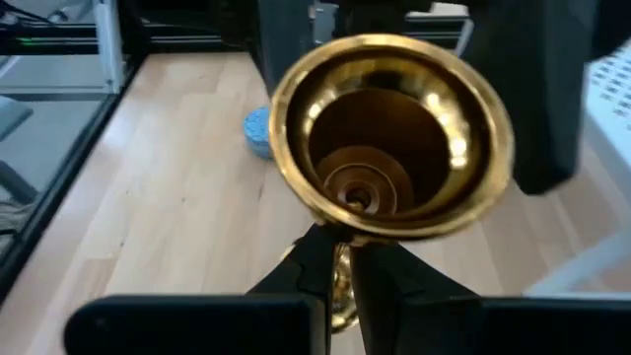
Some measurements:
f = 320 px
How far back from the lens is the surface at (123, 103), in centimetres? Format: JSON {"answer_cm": 47.0}
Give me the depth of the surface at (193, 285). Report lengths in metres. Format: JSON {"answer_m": 0.303}
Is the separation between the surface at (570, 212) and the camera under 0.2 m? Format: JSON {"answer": false}
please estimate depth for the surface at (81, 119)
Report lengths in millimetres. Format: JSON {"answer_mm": 445}
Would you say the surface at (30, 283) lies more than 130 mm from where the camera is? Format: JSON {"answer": true}
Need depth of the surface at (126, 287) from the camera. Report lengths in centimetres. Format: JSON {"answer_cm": 30.4}
